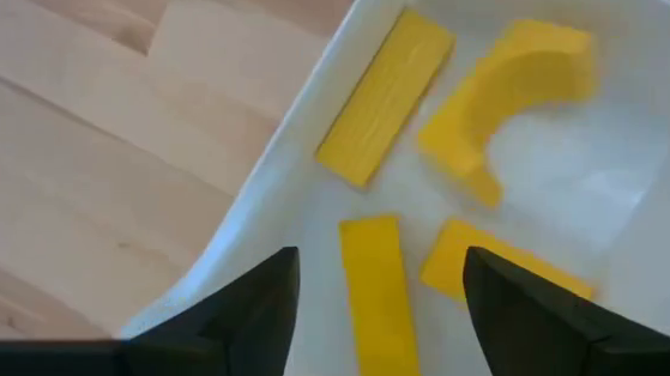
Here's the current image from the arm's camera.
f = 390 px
Q: Guess how far the yellow arch at (503, 98) is from the lens. No need to be exact.
A: 15 cm
Q: how far away is the spot at (649, 252) from the camera in this shot
No need to be exact.
A: 15 cm
Q: What's the depth of the spot at (400, 128) in this frame? No need to be exact.
A: 17 cm
Q: From the yellow bar at (385, 96), how far is the yellow arch at (503, 98)? No need to be exact.
A: 5 cm
Q: Straight-line distance, the spot at (567, 116) to the spot at (194, 333)? No need to be exact.
A: 17 cm
Q: Of the spot at (92, 259) and the yellow bar at (385, 96), which one is farther from the camera?
A: the spot at (92, 259)
